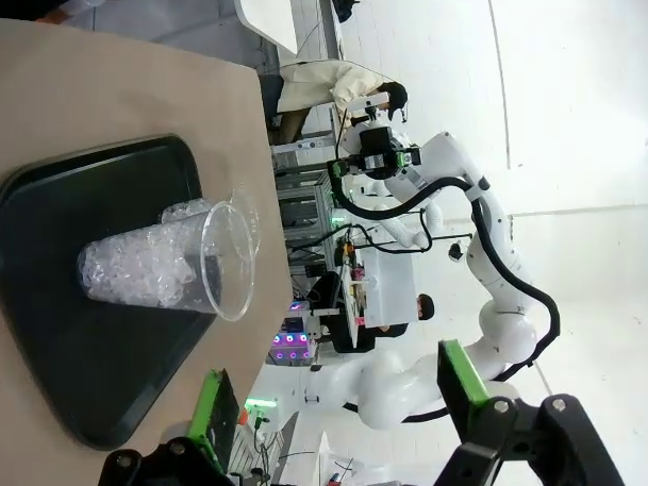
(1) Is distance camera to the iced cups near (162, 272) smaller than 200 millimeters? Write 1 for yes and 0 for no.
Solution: 0
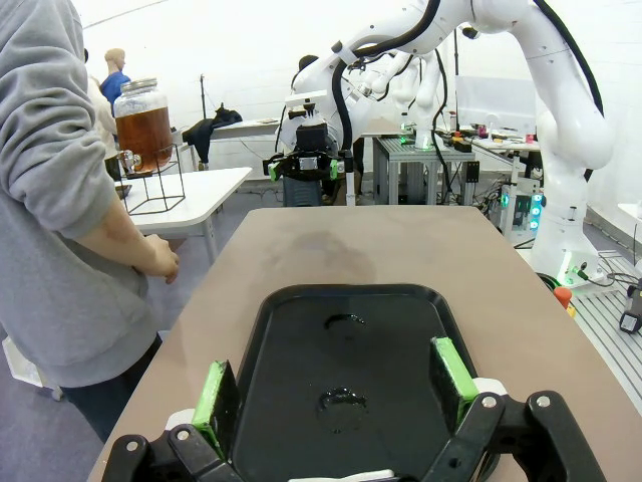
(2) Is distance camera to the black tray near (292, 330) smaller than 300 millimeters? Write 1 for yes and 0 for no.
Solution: 0
